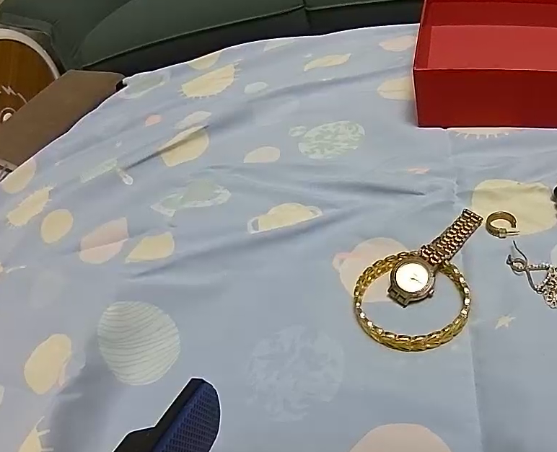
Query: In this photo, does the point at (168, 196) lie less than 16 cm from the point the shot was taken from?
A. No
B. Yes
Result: A
